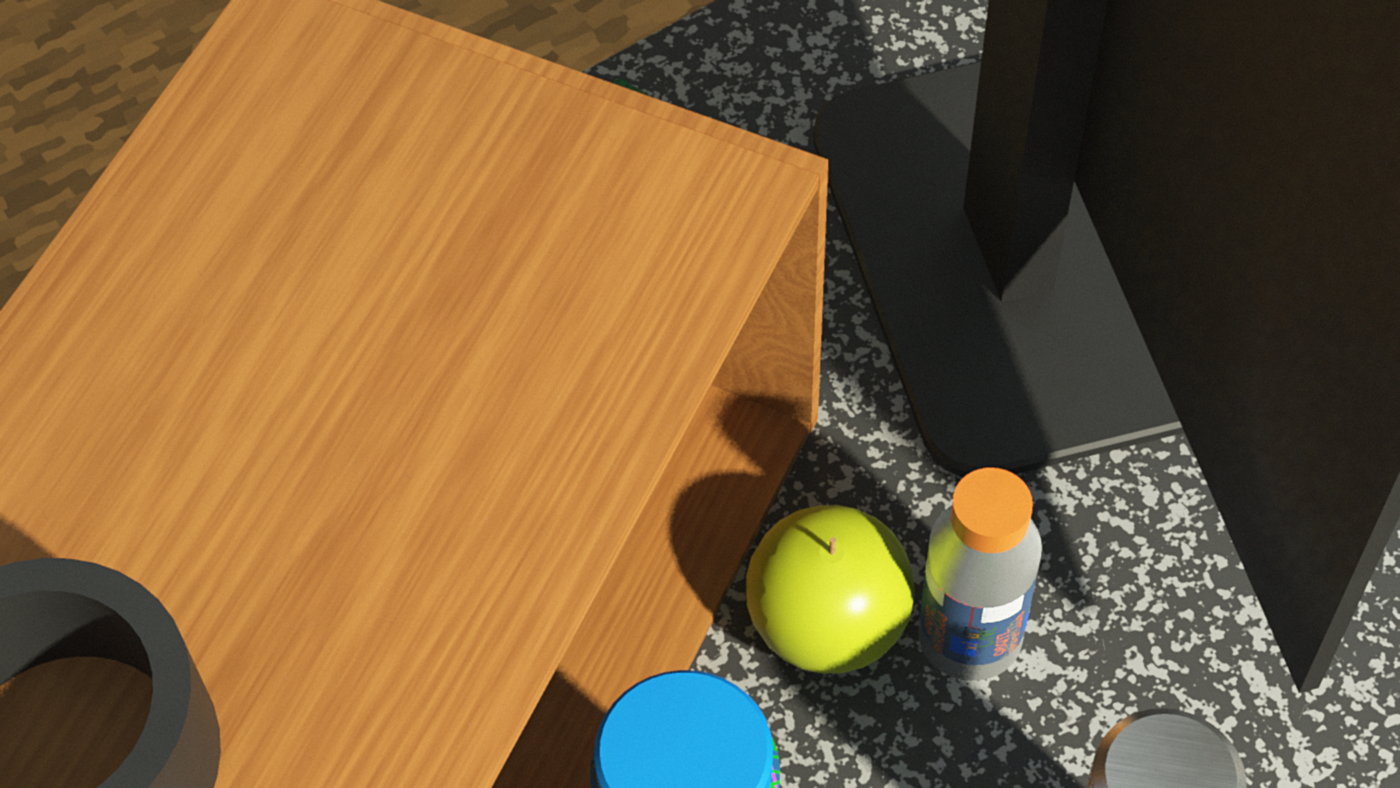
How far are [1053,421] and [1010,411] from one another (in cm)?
1.9

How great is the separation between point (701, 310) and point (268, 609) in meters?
0.188

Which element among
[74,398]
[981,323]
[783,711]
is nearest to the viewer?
[74,398]

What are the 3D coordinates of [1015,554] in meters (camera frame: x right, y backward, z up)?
(0.121, -0.911, -0.062)

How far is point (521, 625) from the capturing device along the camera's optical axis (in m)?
0.794

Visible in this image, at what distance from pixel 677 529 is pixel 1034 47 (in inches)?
10.02

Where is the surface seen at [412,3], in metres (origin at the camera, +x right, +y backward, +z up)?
(-0.247, -2.041, 0.335)

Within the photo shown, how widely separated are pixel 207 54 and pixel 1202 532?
0.460m

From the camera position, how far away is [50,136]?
197.2 cm

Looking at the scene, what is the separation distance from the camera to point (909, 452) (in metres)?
1.044

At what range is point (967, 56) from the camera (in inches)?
45.73

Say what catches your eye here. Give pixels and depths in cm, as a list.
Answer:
- bottle [980, 577]: 91.4 cm

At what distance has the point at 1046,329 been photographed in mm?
1064

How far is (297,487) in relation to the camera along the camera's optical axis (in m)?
0.824

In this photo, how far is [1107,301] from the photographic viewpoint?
1.072 meters

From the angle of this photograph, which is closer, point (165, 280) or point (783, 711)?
point (165, 280)

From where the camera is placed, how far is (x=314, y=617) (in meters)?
0.798

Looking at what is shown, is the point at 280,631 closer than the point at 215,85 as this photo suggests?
Yes
